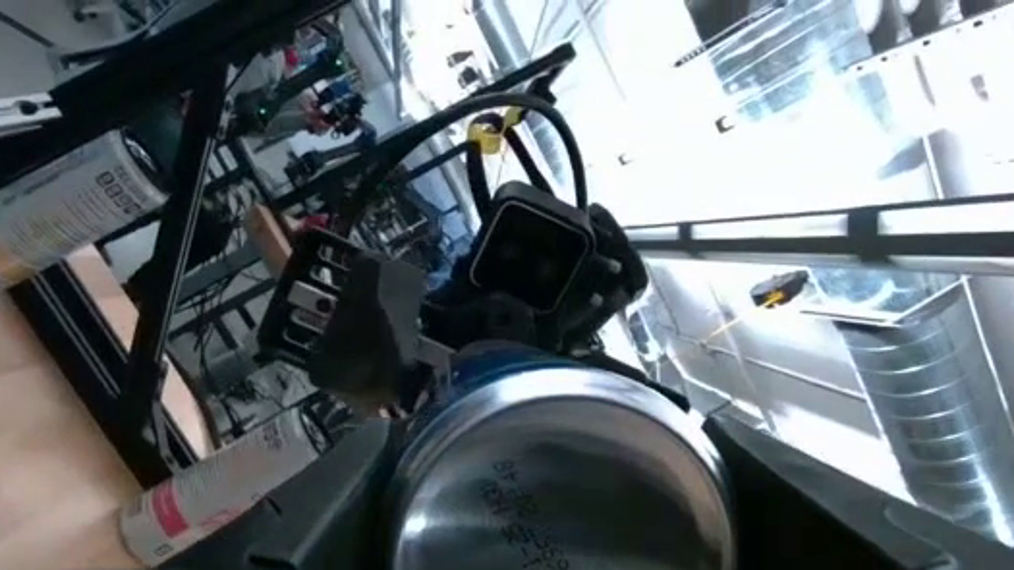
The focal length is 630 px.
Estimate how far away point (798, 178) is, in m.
2.89
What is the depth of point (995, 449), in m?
2.62
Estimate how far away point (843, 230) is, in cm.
200.0
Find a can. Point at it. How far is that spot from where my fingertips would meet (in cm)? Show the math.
Where the fingertips would meet: pixel (545, 450), depth ~ 10.9 cm
Can: pixel (93, 190), depth ~ 41.2 cm
Forward = object depth - fingertip depth = 41.2 - 10.9 = 30.3 cm
Right of the fingertips ~ -26.9 cm
Down from the fingertips ~ -12.0 cm
Total distance = sqrt(forward**2 + right**2 + down**2) = sqrt(30.3**2 + (-26.9)**2 + (-12.0)**2) = 42.3 cm
